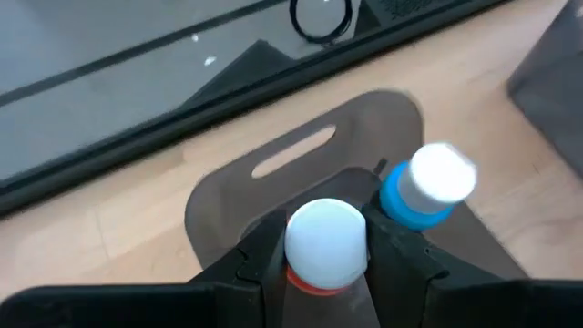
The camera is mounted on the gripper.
Of the pair pixel <42, 200> and the red bottle at <325, 245>, the one farther out is pixel <42, 200>.
From the viewpoint of this photo, pixel <483, 202> is 229 millimeters away.
distance from pixel <564, 36> to the red bottle at <325, 245> is roughly 248 millimeters
